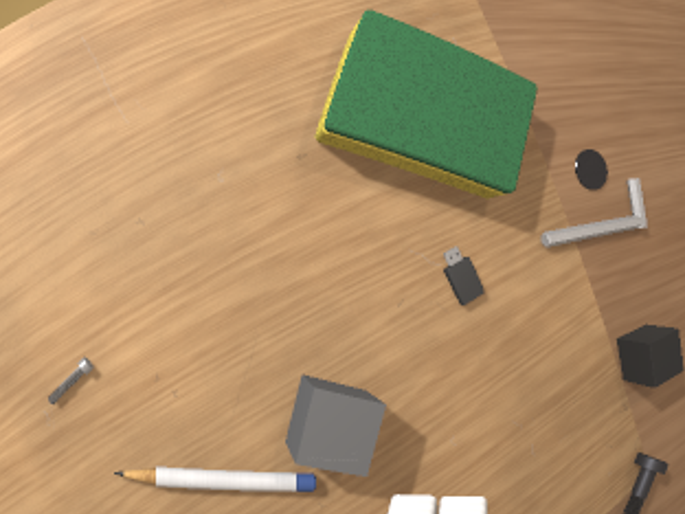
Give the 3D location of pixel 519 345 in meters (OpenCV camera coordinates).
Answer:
(0.091, 0.046, 0.251)

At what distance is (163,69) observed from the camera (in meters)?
0.213

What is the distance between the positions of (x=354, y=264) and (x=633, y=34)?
0.244 meters

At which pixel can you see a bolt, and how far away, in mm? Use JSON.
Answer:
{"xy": [71, 378], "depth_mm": 195}

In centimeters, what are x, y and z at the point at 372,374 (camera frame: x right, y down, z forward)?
(1.3, 5.4, 23.1)

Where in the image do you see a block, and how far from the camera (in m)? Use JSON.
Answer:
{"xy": [334, 427], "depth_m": 0.196}

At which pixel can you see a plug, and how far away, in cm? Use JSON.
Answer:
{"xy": [462, 277], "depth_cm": 23.9}

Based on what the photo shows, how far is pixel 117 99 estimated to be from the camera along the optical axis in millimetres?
208

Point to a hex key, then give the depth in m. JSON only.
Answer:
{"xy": [604, 225], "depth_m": 0.259}

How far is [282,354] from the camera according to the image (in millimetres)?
222

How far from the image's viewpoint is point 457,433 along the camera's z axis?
240 mm

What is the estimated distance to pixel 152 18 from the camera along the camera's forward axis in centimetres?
21.2

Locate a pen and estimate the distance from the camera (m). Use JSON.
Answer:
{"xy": [225, 479], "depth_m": 0.204}

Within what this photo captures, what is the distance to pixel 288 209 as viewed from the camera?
0.739ft

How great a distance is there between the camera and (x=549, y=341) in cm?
25.6

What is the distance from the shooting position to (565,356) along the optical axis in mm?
258

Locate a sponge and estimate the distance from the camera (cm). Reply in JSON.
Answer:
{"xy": [429, 108], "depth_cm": 21.6}
